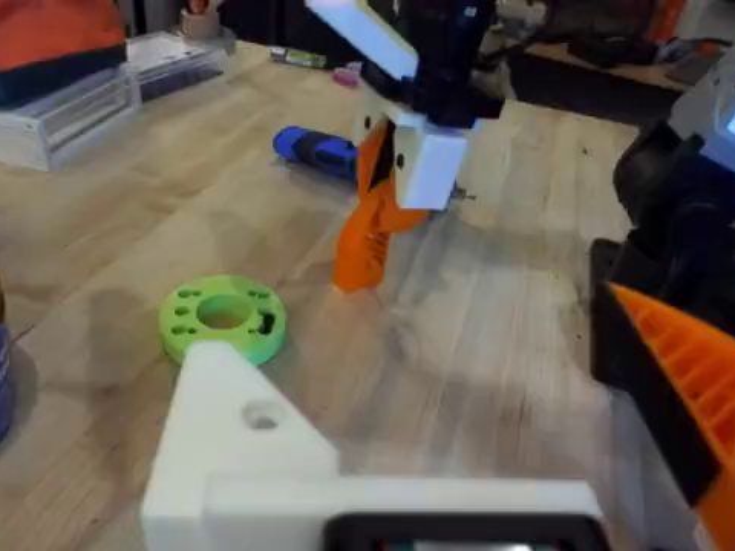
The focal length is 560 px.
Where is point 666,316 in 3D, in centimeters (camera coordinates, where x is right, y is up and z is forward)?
(9.4, -1.3, 18.2)

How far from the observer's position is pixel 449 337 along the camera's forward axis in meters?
0.430

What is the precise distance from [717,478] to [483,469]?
0.681ft

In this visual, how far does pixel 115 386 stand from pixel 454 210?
1.237ft

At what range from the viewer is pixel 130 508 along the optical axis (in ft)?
0.934

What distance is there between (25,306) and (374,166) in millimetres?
276

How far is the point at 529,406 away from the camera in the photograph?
0.385m

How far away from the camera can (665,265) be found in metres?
0.410

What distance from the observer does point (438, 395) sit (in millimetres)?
381

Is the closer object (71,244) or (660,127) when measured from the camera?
(660,127)

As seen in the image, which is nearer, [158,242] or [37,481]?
[37,481]

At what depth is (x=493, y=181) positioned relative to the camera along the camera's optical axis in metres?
0.658

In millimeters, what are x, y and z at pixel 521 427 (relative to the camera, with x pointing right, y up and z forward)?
(100, -99, 368)

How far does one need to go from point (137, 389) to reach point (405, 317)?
204 millimetres

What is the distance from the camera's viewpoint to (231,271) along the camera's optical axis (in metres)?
0.457

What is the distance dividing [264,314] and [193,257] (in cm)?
11.0

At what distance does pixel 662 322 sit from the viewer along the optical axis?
180 millimetres

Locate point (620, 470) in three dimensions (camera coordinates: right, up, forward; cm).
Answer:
(15.6, -12.1, 35.3)

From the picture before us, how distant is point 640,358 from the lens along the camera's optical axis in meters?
0.175

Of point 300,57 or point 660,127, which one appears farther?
point 300,57

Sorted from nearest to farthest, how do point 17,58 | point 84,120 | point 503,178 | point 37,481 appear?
1. point 37,481
2. point 17,58
3. point 84,120
4. point 503,178

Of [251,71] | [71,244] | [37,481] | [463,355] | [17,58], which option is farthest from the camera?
[251,71]

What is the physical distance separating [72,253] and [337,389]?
0.831 ft
